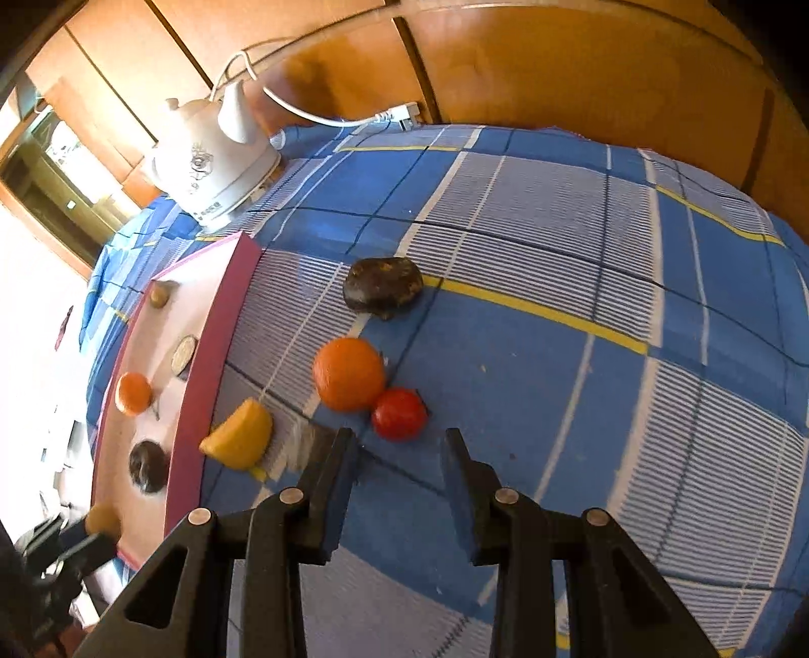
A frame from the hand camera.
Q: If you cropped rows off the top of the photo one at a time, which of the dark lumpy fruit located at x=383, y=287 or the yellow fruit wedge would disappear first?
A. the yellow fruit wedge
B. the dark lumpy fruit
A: B. the dark lumpy fruit
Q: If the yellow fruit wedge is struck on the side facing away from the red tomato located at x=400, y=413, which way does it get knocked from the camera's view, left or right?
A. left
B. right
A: B. right
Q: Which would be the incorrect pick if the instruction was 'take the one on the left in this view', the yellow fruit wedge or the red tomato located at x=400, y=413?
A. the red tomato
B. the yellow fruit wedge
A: A. the red tomato
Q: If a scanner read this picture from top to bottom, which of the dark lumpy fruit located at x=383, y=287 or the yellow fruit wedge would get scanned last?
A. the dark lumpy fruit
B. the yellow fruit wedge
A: B. the yellow fruit wedge
